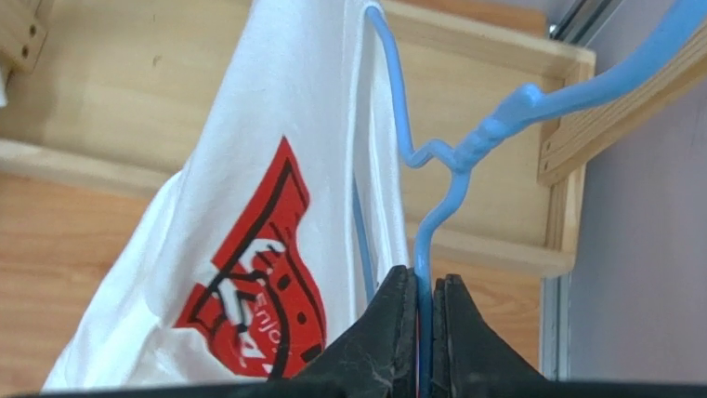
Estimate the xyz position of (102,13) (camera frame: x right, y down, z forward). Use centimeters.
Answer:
(-24.8, -18.5, 64.0)

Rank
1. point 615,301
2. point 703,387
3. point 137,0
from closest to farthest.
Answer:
point 703,387 → point 615,301 → point 137,0

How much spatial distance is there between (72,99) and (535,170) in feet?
1.527

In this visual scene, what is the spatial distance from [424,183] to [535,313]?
174 mm

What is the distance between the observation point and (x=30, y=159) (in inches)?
21.57

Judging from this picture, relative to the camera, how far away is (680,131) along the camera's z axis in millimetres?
458

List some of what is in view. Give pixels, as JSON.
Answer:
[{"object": "thin pale blue wire hanger", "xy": [462, 153]}]

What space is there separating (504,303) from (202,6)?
435mm

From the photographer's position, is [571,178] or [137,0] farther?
[137,0]

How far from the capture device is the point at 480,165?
62.1cm

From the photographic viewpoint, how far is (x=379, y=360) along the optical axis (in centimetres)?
8.7

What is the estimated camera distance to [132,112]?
0.613 m

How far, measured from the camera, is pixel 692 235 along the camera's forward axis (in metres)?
0.427

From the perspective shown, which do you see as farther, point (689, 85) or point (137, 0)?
point (137, 0)

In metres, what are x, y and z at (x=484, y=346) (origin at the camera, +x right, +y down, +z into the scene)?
(0.021, 0.023, 0.092)

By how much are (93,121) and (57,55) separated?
0.256 ft

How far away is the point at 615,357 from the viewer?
51.0 cm

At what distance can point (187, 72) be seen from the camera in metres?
0.629
